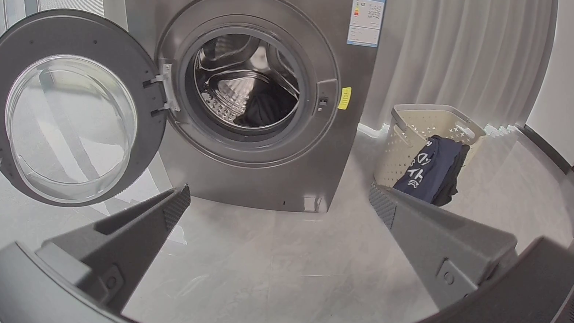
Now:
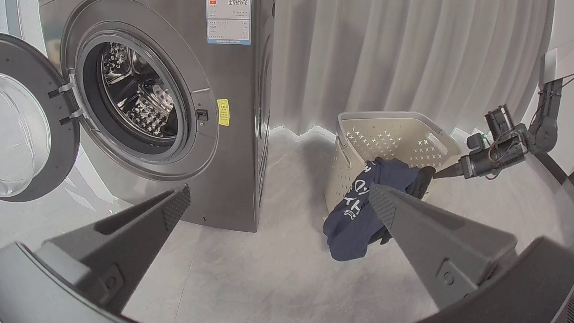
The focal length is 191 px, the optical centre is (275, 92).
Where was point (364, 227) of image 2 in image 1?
[426, 193]
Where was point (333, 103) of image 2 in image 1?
[373, 99]
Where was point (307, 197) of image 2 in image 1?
[360, 181]
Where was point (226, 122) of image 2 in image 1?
[344, 107]
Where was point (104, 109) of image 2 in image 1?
[193, 101]
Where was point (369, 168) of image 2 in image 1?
[430, 142]
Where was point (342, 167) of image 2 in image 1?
[400, 148]
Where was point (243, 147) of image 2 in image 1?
[350, 127]
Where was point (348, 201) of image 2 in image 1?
[411, 172]
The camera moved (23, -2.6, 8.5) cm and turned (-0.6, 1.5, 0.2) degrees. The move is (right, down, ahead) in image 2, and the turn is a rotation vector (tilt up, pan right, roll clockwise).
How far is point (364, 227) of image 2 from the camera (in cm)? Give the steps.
In image 1: (426, 193)
Lens distortion: too large to triangulate
Estimated depth ≈ 35.6 cm
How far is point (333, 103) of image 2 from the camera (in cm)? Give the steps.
In image 1: (373, 99)
Lens distortion: too large to triangulate
Estimated depth ≈ 96.8 cm
